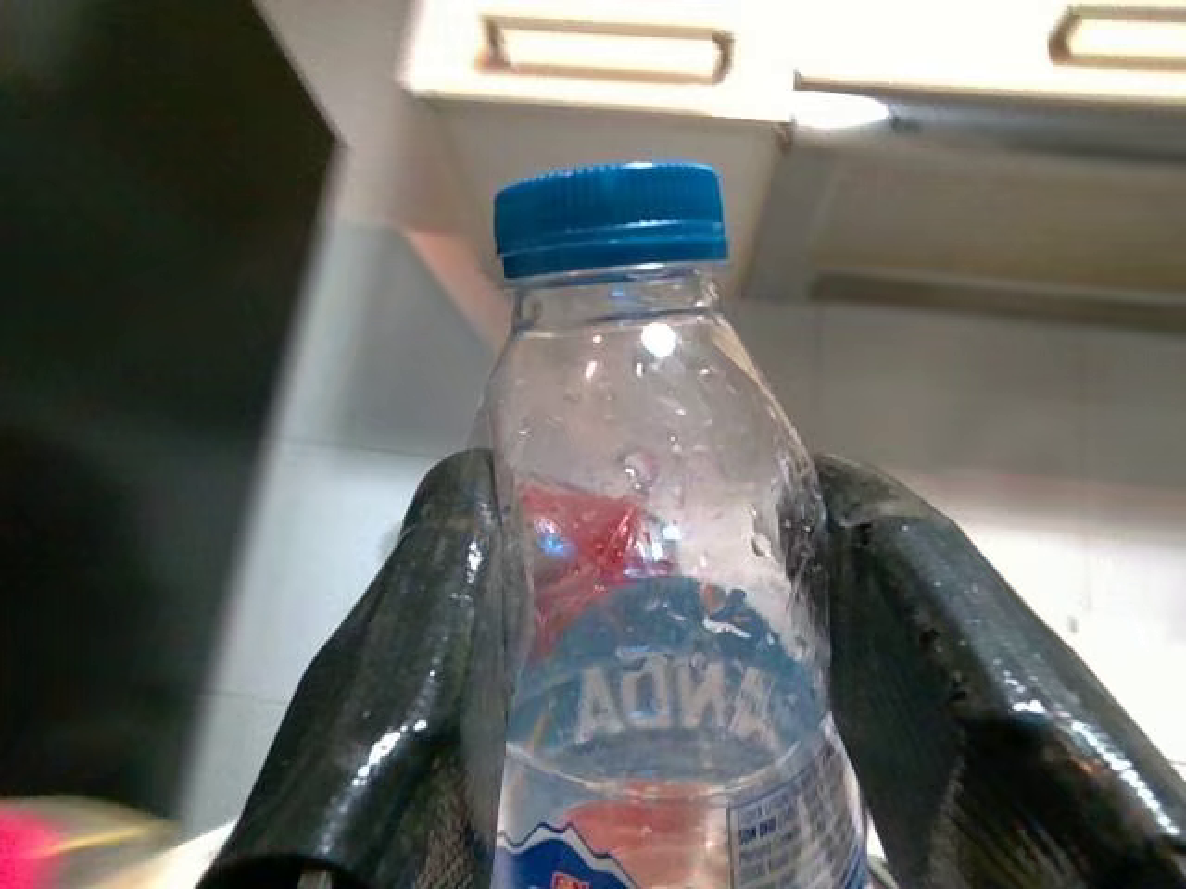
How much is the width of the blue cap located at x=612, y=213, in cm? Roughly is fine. roughly 1 cm
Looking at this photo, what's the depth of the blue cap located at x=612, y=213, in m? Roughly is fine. 0.08 m.
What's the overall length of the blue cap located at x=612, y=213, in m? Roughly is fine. 0.03 m or so.
